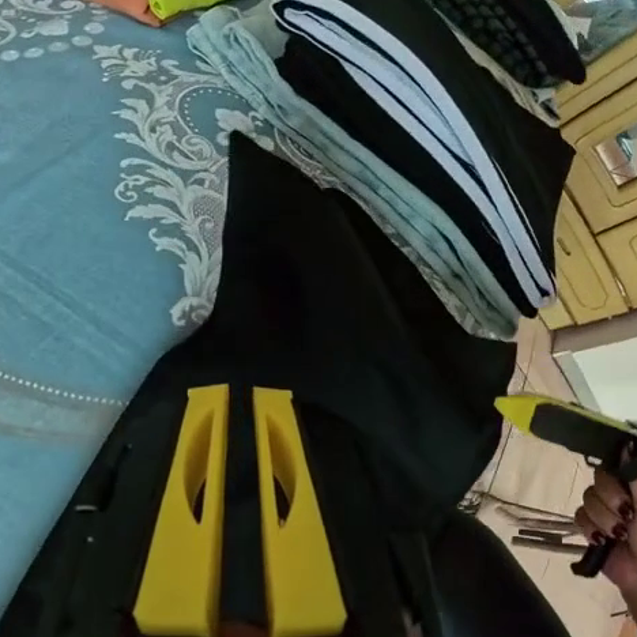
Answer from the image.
What's the length of the vector from the spot at (x=276, y=320) to the spot at (x=241, y=248), in inches? A rough figure will do. Tell me briefly. The distance from the spot at (x=276, y=320) to the spot at (x=241, y=248) is 3 in.
Check whether the spot at (x=315, y=86) lies at a greater depth than the spot at (x=86, y=275). Yes or no? yes
Please determine how far apart the spot at (x=316, y=198) and the spot at (x=86, y=275) are. Report lengths in inches. A rough figure will do. Tell me briefly. Taking depth into account, the spot at (x=316, y=198) and the spot at (x=86, y=275) are 9 in apart.
Distance from camera to the spot at (x=316, y=198) minus distance to the spot at (x=90, y=272): what is it, in inches? A rough figure will do. Tell me briefly. The difference in camera distance, the spot at (x=316, y=198) minus the spot at (x=90, y=272), is 4 in.
